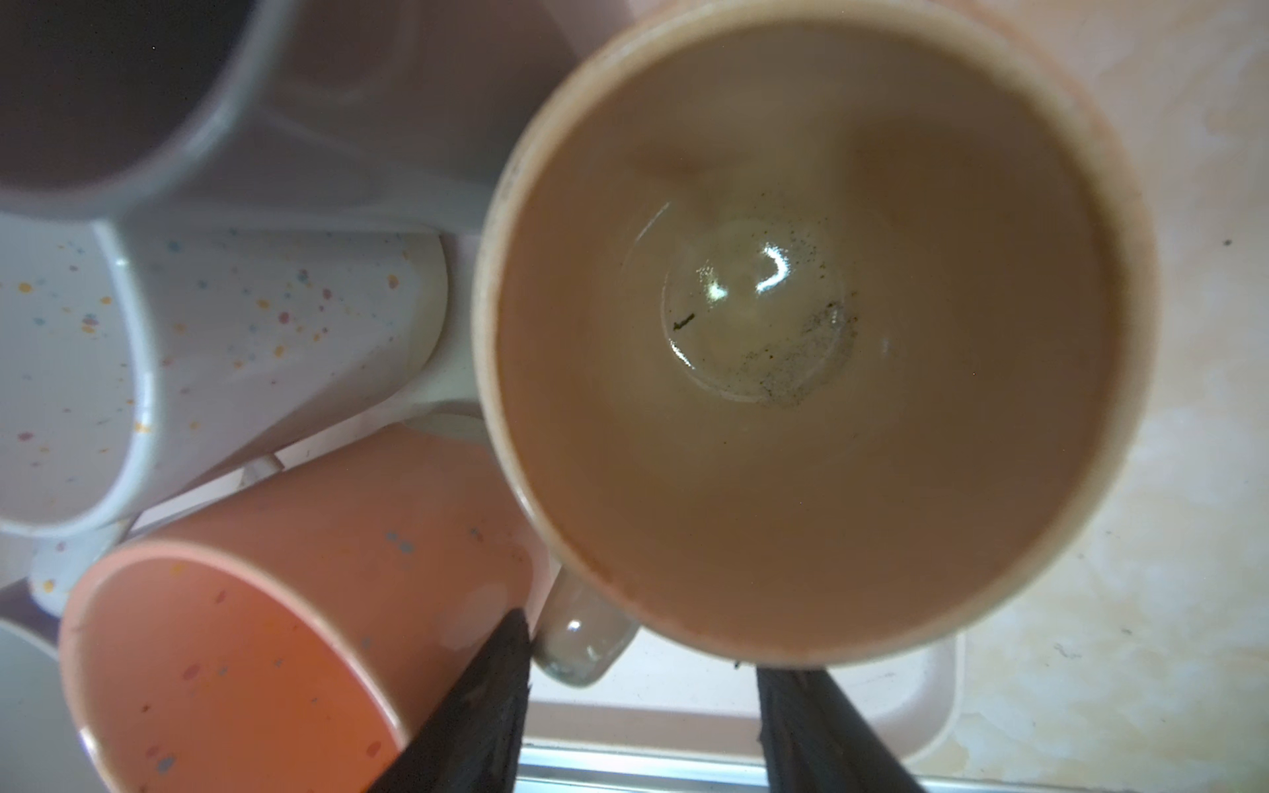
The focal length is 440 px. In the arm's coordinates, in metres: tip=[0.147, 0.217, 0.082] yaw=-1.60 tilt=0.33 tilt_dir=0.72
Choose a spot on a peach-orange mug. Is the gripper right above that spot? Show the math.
Peach-orange mug: pixel (271, 637)
Going straight down, the gripper lands at: (635, 631)
Error right in the image ~ -0.111 m
Error up in the image ~ -0.028 m
Image right, in the arm's axes = (cos(yaw), sin(yaw)) = (cos(-1.60), sin(-1.60)) = (-0.029, -1.000)
Image up, in the arm's axes = (-sin(yaw), cos(yaw)) = (1.000, -0.029)
Move = error right * image right + error up * image up = -0.111 * (-0.029, -1.000) + (-0.028) * (1.000, -0.029) = (-0.025, 0.112) m
Goal = tip + move = (0.147, 0.217) + (-0.025, 0.112) = (0.122, 0.329) m
Distance to move = sqrt((-0.025)**2 + 0.112**2) = 0.115 m
Lined up (within 0.02 m)? 0.115 >= 0.02, so no
